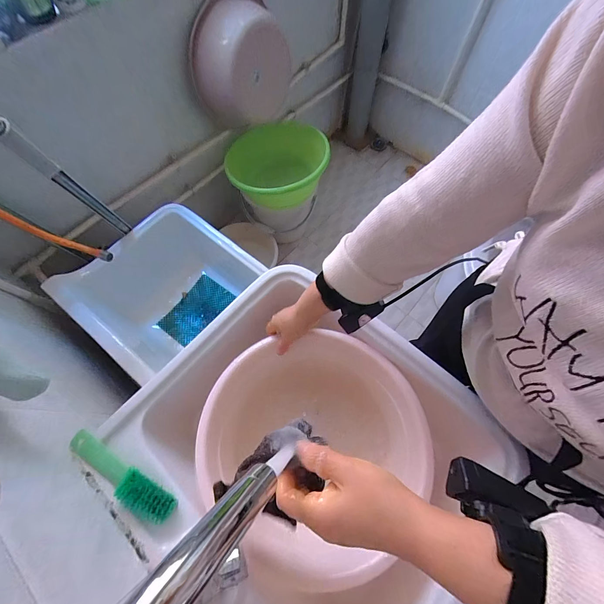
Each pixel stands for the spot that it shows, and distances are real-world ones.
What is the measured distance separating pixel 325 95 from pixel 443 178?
1527 millimetres

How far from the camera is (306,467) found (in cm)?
25.6

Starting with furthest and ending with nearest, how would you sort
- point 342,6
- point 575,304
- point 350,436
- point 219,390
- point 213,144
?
1. point 342,6
2. point 213,144
3. point 350,436
4. point 219,390
5. point 575,304

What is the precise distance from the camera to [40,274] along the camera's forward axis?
0.870 metres

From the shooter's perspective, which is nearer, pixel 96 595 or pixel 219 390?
pixel 96 595

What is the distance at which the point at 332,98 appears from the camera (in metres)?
1.527

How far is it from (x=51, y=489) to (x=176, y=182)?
1.039 metres

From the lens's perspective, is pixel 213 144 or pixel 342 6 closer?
pixel 213 144

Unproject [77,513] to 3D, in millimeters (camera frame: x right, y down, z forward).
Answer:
(-285, 268, 374)

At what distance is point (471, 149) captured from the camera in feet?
0.769

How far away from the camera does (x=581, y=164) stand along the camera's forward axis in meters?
0.177

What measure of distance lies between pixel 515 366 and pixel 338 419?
0.353 meters

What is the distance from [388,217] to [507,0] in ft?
4.353

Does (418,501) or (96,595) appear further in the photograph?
(96,595)

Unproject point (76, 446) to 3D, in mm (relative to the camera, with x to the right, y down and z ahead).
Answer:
(-341, 218, 447)

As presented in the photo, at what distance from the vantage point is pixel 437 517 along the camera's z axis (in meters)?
0.211

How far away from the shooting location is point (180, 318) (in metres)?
1.054

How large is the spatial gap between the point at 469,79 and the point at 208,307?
55.90 inches

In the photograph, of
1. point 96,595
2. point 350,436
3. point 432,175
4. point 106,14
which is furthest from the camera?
point 106,14

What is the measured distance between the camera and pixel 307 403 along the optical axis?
1.947ft

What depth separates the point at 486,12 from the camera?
107.7cm

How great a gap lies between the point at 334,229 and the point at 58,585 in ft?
4.587

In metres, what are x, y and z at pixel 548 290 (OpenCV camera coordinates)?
(0.176, -0.008, 0.211)
